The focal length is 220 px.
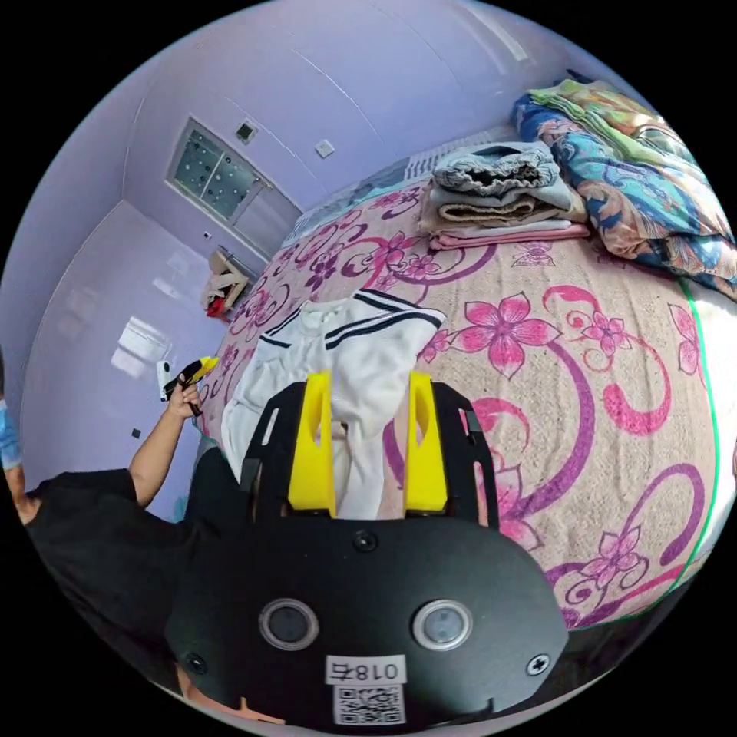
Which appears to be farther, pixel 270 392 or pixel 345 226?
pixel 345 226

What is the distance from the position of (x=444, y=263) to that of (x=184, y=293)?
2723mm

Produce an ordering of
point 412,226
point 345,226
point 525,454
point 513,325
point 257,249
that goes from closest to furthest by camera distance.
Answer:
point 525,454 → point 513,325 → point 412,226 → point 345,226 → point 257,249

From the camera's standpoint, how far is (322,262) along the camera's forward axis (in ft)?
1.96

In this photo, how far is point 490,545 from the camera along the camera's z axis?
0.135 feet

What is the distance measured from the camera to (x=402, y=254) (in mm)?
383

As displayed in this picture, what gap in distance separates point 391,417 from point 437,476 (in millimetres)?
186

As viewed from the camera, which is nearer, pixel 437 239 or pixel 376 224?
pixel 437 239

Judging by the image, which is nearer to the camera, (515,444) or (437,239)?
(515,444)

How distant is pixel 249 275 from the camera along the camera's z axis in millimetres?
1956

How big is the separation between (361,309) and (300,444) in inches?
12.23

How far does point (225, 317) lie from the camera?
2025 mm

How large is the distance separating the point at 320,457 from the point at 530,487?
0.609ft

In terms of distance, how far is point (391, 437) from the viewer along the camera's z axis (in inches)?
9.43

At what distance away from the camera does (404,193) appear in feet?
1.82

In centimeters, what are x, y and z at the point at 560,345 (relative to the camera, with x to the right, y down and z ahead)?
(19.9, -3.2, 17.5)

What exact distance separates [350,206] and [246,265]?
1.65 metres

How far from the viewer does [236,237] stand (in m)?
1.54

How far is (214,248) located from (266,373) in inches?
89.41

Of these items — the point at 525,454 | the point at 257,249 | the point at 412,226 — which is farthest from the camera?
the point at 257,249

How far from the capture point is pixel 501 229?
0.828 feet

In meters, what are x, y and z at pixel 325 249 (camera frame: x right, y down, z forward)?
(-0.151, -0.415, 0.634)

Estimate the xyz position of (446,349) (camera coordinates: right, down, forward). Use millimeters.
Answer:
(91, -31, 252)
